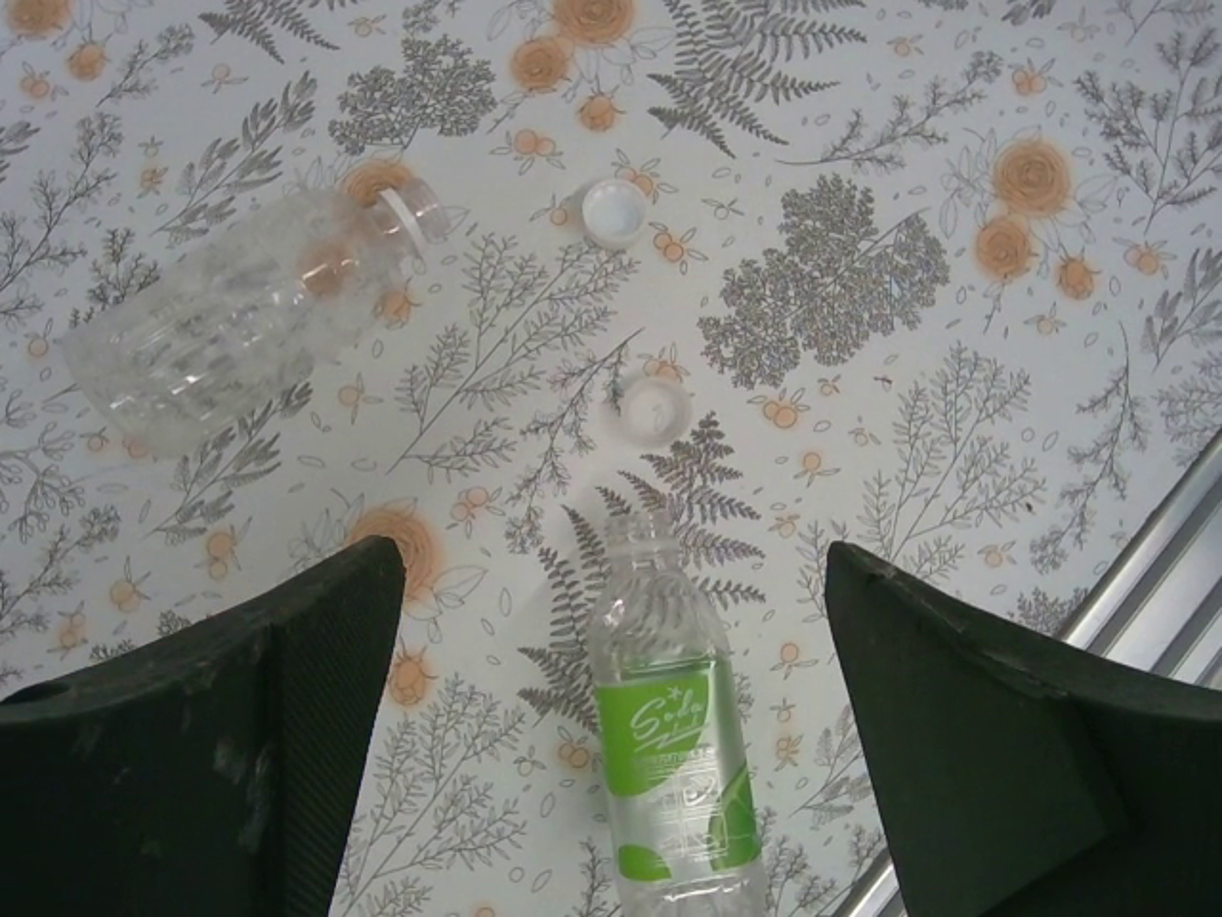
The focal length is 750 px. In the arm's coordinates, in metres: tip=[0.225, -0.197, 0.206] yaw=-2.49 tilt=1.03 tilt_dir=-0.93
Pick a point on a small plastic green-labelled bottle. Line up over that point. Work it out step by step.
Small plastic green-labelled bottle: at (669, 755)
Where the gripper would land: (604, 567)
Offset right in the picture ≈ 0.024 m
Offset up in the picture ≈ -0.070 m
Picture right, in the arm's axes = (cos(yaw), sin(yaw)) = (cos(-2.49), sin(-2.49)) = (-0.795, -0.606)
Picture up, in the arm's axes = (-sin(yaw), cos(yaw)) = (0.606, -0.795)
Move = offset right × picture right + offset up × picture up = 0.024 × (-0.795, -0.606) + (-0.070) × (0.606, -0.795) = (-0.062, 0.041) m
New position = tip + move = (0.225, -0.197) + (-0.062, 0.041) = (0.163, -0.156) m
Distance to move = √((-0.062)² + 0.041²) = 0.074 m
Already lined up (within 0.02 m)? 0.074 ≥ 0.02, so no
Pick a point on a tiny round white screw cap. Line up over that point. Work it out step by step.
Tiny round white screw cap: at (650, 405)
Where the gripper would land: (604, 567)
Offset right in the picture ≈ 0.022 m
Offset up in the picture ≈ 0.076 m
Picture right, in the arm's axes = (cos(yaw), sin(yaw)) = (cos(-2.49), sin(-2.49)) = (-0.795, -0.606)
Picture up, in the arm's axes = (-sin(yaw), cos(yaw)) = (0.606, -0.795)
Move = offset right × picture right + offset up × picture up = 0.022 × (-0.795, -0.606) + 0.076 × (0.606, -0.795) = (0.029, -0.074) m
New position = tip + move = (0.225, -0.197) + (0.029, -0.074) = (0.254, -0.271) m
Distance to move = √(0.029² + (-0.074)²) = 0.079 m
Already lined up (within 0.02 m)? 0.079 ≥ 0.02, so no
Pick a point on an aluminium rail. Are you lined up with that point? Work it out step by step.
Aluminium rail: at (1146, 554)
Where the gripper would land: (604, 567)
Offset right in the picture ≈ 0.259 m
Offset up in the picture ≈ 0.007 m
Picture right, in the arm's axes = (cos(yaw), sin(yaw)) = (cos(-2.49), sin(-2.49)) = (-0.795, -0.606)
Picture up, in the arm's axes = (-sin(yaw), cos(yaw)) = (0.606, -0.795)
Move = offset right × picture right + offset up × picture up = 0.259 × (-0.795, -0.606) + 0.007 × (0.606, -0.795) = (-0.202, -0.163) m
New position = tip + move = (0.225, -0.197) + (-0.202, -0.163) = (0.023, -0.360) m
Distance to move = √((-0.202)² + (-0.163)²) = 0.260 m
Lined up (within 0.02 m)? 0.260 ≥ 0.02, so no
